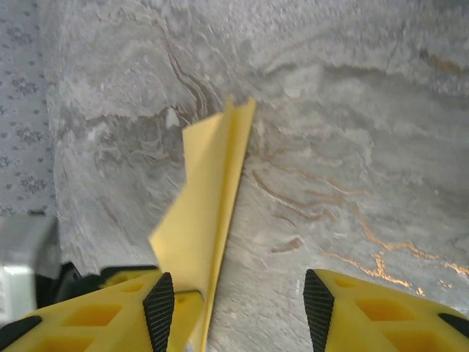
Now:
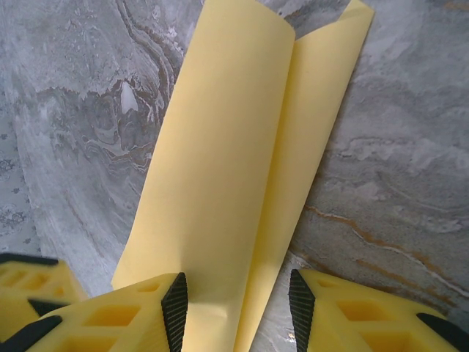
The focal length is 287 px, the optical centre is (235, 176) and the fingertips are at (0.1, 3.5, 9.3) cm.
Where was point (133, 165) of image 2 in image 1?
[171, 163]
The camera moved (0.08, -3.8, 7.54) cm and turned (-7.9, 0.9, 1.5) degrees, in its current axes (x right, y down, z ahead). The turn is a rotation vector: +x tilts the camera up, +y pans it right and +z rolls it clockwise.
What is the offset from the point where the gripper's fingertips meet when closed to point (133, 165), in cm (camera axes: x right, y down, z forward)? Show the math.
In image 1: (171, 163)
Lens distortion: small
Corrected for the turn = (171, 163) rotated by (7.9, -0.9, -1.5) degrees = (164, 125)
Shift in y = 125 - 165 = -40 px
Pixels from centre = 125 - 176 = -51 px
Depth = (focal length * move down - pixels from centre * move ahead) / shift = (287 * (-3.8) - (-51) * 7.54) / (-40) = (-1090.6 - (-384.54)) / (-40) = -706.06 / (-40) = 17.7 cm
Right of the camera = (x - centre x) * depth / focal length = (133 - 235) * 17.7 / 287 = -6.3 cm
Down from the camera = (y - centre y) * depth / focal length = (165 - 176) * 17.7 / 287 = -0.7 cm
From the fingertips = (right, down, depth) - fingertips = (-6.3, -0.7, 17.7) - (0.1, 3.5, 9.3) = (-6.4, -4.2, 8.4) cm
Between the fingers? no
